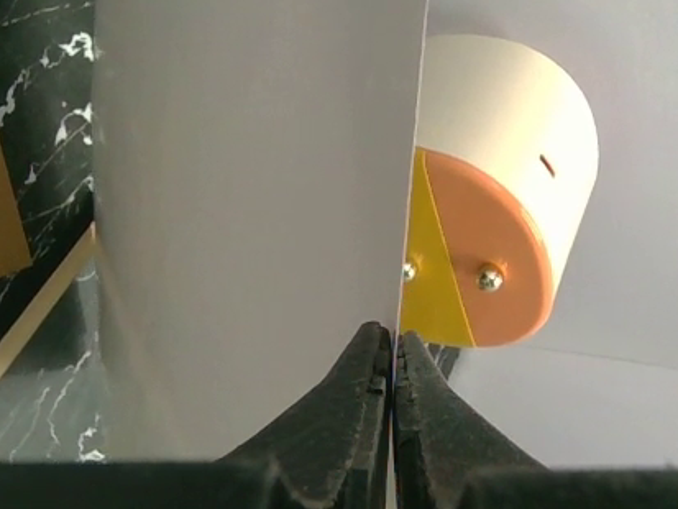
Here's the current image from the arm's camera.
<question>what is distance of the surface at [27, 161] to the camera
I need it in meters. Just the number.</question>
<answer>0.449</answer>
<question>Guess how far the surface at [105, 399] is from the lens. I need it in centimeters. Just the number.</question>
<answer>49.9</answer>
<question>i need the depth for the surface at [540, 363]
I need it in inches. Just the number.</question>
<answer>41.4</answer>
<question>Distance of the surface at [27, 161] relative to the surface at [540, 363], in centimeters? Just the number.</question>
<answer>81.1</answer>
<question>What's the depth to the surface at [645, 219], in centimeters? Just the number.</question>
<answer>74.7</answer>
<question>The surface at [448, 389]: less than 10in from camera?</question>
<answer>Yes.</answer>
